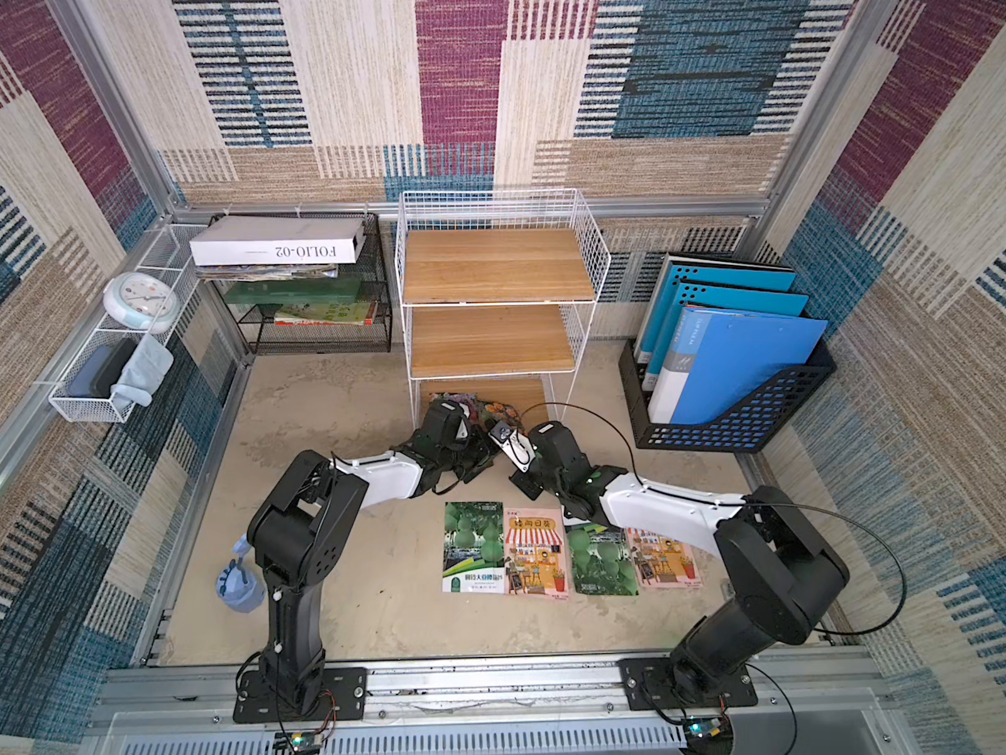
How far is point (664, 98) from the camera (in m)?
0.82
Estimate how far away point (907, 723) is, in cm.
72.5
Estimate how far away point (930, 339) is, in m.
0.67
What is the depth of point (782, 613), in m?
0.45
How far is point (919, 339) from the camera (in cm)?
67.8
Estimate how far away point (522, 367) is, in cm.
85.0
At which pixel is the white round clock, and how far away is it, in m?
(141, 301), 0.760 m
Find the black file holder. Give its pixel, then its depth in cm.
(749, 421), 94.0 cm
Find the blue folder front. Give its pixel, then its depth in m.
(717, 360), 0.889 m
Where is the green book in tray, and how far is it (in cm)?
(343, 290), 103.3 cm
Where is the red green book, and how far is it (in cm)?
(348, 313), 102.8 cm
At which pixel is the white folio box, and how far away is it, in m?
(232, 239), 0.808 m
